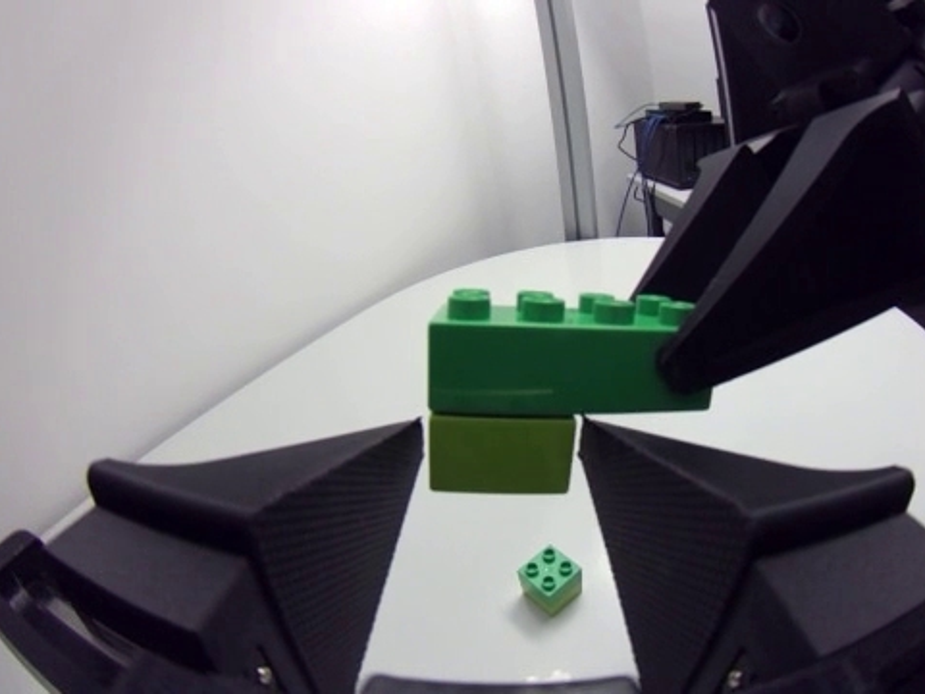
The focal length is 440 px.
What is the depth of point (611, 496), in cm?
8.4
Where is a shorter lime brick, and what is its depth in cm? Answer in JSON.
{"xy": [502, 453], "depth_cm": 9.0}
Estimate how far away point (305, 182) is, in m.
0.65
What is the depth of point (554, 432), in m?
0.09
